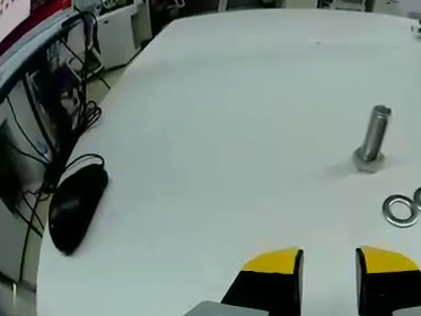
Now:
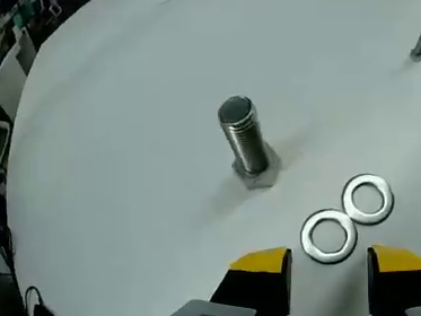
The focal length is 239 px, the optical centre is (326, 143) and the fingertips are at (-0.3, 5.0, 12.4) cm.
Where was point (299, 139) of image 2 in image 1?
[396, 157]
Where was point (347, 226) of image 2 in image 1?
[413, 209]
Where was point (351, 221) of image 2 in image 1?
[416, 208]
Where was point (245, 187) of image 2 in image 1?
[356, 168]
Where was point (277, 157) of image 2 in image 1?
[383, 157]
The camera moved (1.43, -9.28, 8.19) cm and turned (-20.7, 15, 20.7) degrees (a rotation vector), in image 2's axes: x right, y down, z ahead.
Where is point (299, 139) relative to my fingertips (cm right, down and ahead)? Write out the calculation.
Match in image 1: (396, 157)
Lens distortion: small
Without the rotation = (396, 157) rotated by (20.7, -15, -20.7) degrees = (319, 56)
Shift in y = 56 − 139 = -83 px
Pixels from centre = 56 − 143 = -87 px
Depth = (focal length × move down − pixels from centre × move ahead) ÷ shift = (239 × (-9.28) − (-87) × 8.19) ÷ (-83) = (-2217.92 − (-712.53)) ÷ (-83) = -1505.39 ÷ (-83) = 18.1 cm
Right of the camera = (x − centre x) × depth ÷ focal length = (299 − 326) × 18.1 ÷ 239 = -2.0 cm
Down from the camera = (y − centre y) × depth ÷ focal length = (139 − 143) × 18.1 ÷ 239 = -0.3 cm
Offset = (right, down, depth) − fingertips = (-2.0, -0.3, 18.1) − (-0.3, 5.0, 12.4) = (-1.7, -5.3, 5.7) cm
Would the fingertips close on that exact spot? no
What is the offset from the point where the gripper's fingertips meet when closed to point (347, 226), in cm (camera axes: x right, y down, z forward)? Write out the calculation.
Match in image 1: (413, 209)
Lens distortion: small
Without the rotation = (413, 209) rotated by (20.7, -15, -20.7) degrees = (348, 100)
Shift in y = 100 − 226 = -126 px
Pixels from centre = 100 − 143 = -43 px
Depth = (focal length × move down − pixels from centre × move ahead) ÷ shift = (239 × (-9.28) − (-43) × 8.19) ÷ (-126) = (-2217.92 − (-352.17)) ÷ (-126) = -1865.75 ÷ (-126) = 14.8 cm
Right of the camera ≈ 1.3 cm
Down from the camera ≈ 5.3 cm
Offset = (right, down, depth) − fingertips = (1.3, 5.3, 14.8) − (-0.3, 5.0, 12.4) = (1.6, 0.3, 2.4) cm
Would the fingertips close on that exact spot? no
